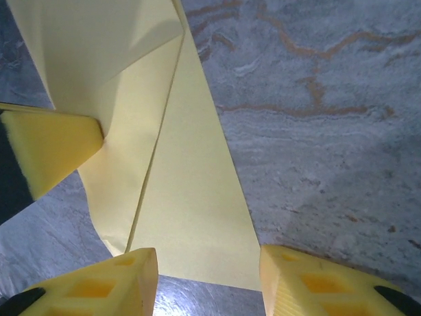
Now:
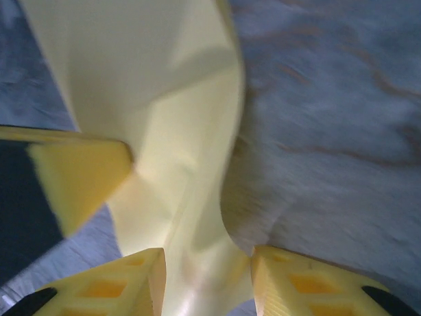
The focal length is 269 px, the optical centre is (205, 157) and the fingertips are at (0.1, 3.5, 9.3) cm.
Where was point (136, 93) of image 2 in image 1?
[103, 69]
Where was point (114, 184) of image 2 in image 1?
[86, 157]
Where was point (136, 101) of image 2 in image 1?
[103, 77]
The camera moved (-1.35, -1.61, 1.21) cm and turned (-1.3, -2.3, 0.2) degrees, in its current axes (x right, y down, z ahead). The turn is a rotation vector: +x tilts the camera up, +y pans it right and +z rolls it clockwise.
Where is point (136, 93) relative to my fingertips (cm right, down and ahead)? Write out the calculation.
Match in image 1: (103, 69)
Lens distortion: small
Corrected for the turn = (103, 69) rotated by (1.3, 2.3, -0.2) degrees = (114, 64)
Parallax in y = 64 - 93 = -29 px
Pixels from centre = 64 - 157 = -93 px
Depth = (focal length * move down - pixels from centre * move ahead) / parallax = (269 * (-1.61) - (-93) * 1.21) / (-29) = (-433.09 - (-112.53)) / (-29) = -320.56 / (-29) = 11.1 cm
Right of the camera = (x - centre x) * depth / focal length = (136 - 205) * 11.1 / 269 = -2.8 cm
Down from the camera = (y - centre y) * depth / focal length = (93 - 157) * 11.1 / 269 = -2.6 cm
From the fingertips = (right, down, depth) - fingertips = (-2.8, -2.6, 11.1) - (0.1, 3.5, 9.3) = (-2.9, -6.1, 1.8) cm
If I closed now, would that point be between the fingertips? no
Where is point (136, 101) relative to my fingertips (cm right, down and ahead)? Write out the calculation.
Match in image 1: (103, 77)
Lens distortion: small
Corrected for the turn = (103, 77) rotated by (1.3, 2.3, -0.2) degrees = (114, 72)
Parallax in y = 72 - 101 = -29 px
Pixels from centre = 72 - 157 = -85 px
Depth = (focal length * move down - pixels from centre * move ahead) / parallax = (269 * (-1.61) - (-85) * 1.21) / (-29) = (-433.09 - (-102.85)) / (-29) = -330.24 / (-29) = 11.4 cm
Right of the camera = (x - centre x) * depth / focal length = (136 - 205) * 11.4 / 269 = -2.9 cm
Down from the camera = (y - centre y) * depth / focal length = (101 - 157) * 11.4 / 269 = -2.4 cm
From the fingertips = (right, down, depth) - fingertips = (-2.9, -2.4, 11.4) - (0.1, 3.5, 9.3) = (-3.0, -5.9, 2.1) cm
If I closed now, would that point be between the fingertips? no
